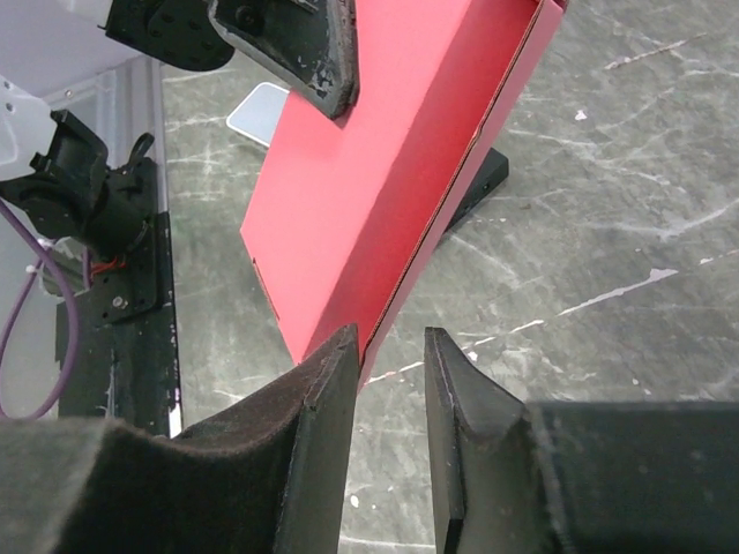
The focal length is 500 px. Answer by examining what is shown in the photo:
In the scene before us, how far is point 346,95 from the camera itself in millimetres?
145

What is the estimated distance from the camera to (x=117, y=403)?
474 millimetres

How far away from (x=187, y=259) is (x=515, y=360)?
0.341 meters

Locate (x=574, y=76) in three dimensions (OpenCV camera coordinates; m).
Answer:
(0.209, -0.204, 0.490)

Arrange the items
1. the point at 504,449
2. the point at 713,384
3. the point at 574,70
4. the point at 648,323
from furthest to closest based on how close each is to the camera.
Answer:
1. the point at 574,70
2. the point at 648,323
3. the point at 713,384
4. the point at 504,449

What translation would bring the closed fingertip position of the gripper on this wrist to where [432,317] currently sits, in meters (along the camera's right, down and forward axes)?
(0.047, 0.017, 0.273)

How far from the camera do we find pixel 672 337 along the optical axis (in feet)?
1.182

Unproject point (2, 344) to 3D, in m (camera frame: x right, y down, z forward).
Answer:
(-0.368, 0.068, 0.535)

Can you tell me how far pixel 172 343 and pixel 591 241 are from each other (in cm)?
39.1

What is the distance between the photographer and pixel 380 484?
0.378 metres

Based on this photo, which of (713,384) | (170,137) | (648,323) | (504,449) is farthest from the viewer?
(170,137)

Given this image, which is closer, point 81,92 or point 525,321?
point 525,321

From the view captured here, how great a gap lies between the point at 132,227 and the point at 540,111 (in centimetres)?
42.6

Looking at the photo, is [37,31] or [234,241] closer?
[234,241]

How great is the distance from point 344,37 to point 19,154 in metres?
0.360

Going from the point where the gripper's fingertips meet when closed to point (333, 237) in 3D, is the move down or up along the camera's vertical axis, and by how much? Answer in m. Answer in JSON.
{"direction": "up", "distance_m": 0.030}

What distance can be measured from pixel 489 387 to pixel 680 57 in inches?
20.67

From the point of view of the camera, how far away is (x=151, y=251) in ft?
1.741

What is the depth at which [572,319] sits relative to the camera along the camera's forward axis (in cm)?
38.8

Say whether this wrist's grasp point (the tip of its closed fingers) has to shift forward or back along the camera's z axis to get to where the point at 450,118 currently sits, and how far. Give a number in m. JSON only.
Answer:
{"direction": "back", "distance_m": 0.027}

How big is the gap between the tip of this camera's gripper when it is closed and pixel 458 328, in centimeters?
27.3

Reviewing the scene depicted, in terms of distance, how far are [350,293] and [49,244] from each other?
1.698 feet

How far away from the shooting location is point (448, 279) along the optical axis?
0.434 metres

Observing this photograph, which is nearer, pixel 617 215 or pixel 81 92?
pixel 617 215

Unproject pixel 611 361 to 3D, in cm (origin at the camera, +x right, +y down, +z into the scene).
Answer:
(18.4, 6.5, 36.6)

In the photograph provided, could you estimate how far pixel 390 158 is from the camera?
128 mm

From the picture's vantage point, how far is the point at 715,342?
1.149 ft
